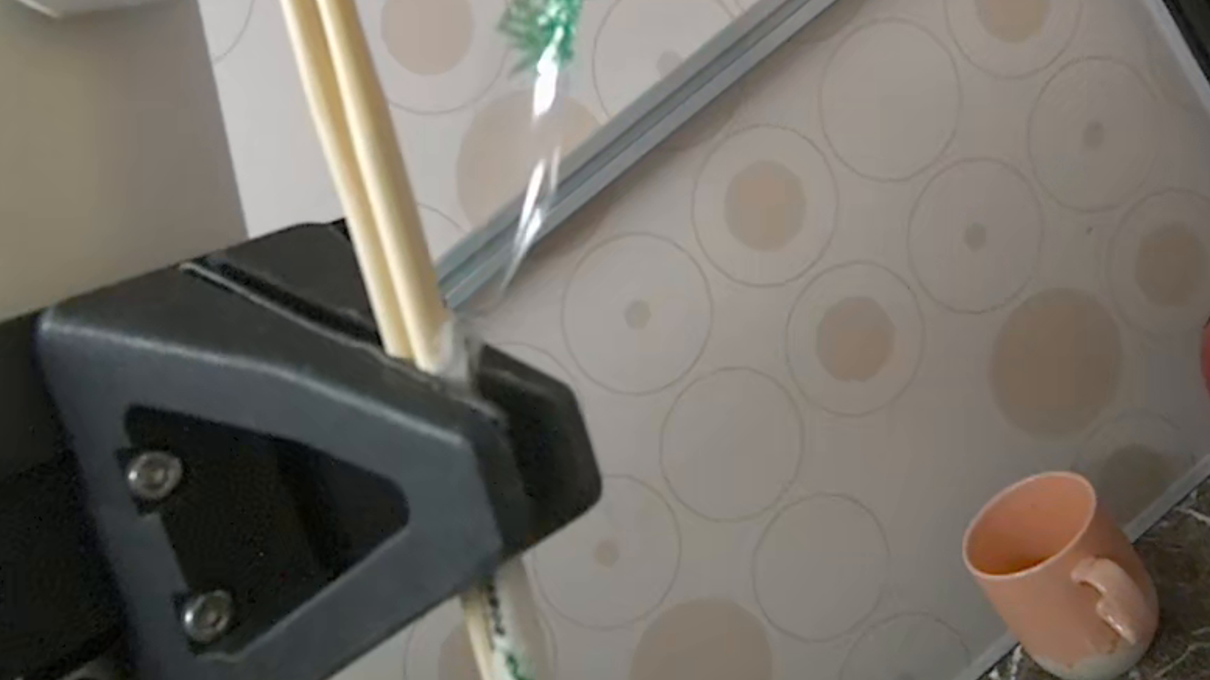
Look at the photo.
Input: What does the orange cup at 1055,564 measure across? In m, please. Leave out the unit.
Output: 0.084
